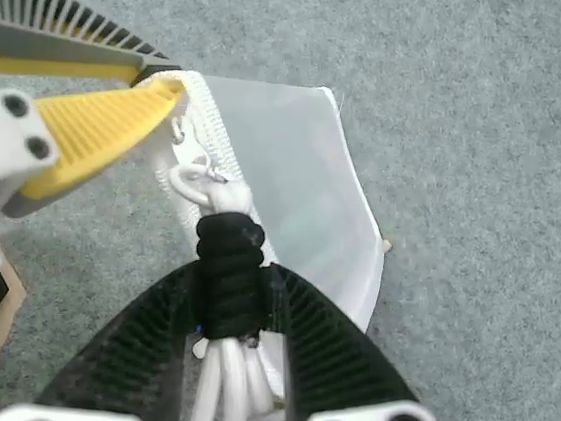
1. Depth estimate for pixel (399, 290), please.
34.6 centimeters.
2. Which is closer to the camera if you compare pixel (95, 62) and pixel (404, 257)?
Pixel (95, 62).
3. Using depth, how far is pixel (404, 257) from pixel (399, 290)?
2.5 centimeters.
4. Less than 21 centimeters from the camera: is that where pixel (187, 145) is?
Yes.
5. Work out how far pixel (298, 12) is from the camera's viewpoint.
36.0 centimeters.
